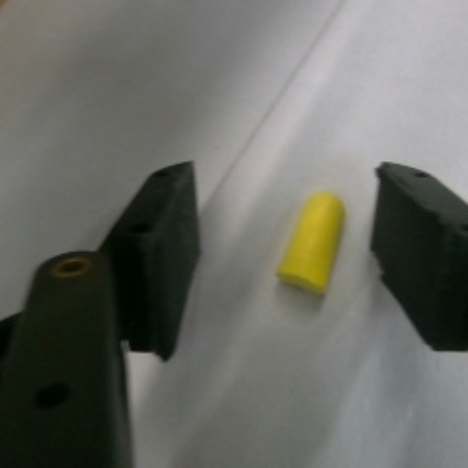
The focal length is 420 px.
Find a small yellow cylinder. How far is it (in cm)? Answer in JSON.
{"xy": [305, 270], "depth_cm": 9.7}
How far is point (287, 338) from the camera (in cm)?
10.4
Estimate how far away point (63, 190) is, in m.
0.113
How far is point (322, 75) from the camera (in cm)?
12.0
